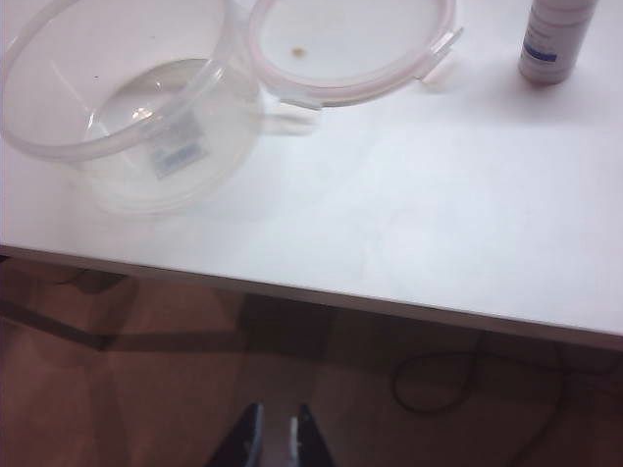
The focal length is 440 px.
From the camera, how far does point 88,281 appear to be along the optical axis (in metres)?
1.26

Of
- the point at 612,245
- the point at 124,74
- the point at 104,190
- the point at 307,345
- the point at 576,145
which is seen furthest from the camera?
the point at 307,345

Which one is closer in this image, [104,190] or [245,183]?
[245,183]

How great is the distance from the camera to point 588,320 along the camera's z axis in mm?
206

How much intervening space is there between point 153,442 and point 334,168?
961 mm

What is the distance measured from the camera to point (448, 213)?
246 millimetres

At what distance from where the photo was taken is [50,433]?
1079 millimetres

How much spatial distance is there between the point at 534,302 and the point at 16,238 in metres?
0.33

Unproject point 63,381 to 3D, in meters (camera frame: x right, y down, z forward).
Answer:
(-0.622, 0.370, 1.134)

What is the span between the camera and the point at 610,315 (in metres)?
0.20

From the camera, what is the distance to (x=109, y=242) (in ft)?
0.95

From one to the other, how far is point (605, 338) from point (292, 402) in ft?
2.78

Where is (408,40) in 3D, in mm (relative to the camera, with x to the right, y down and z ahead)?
(68, -135, 311)

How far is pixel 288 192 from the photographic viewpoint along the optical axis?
0.909 ft

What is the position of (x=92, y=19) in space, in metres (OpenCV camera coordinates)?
(-0.146, -0.143, 0.300)

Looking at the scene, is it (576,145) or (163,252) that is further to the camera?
(163,252)

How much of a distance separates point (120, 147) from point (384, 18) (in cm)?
21.1

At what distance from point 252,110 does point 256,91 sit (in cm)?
1.7

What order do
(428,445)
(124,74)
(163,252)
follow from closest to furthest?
(163,252) → (124,74) → (428,445)

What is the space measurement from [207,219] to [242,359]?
0.83 meters

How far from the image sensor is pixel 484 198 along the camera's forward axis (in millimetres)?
246

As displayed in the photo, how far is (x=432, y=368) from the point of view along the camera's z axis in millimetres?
933

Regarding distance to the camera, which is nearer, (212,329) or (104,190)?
(104,190)
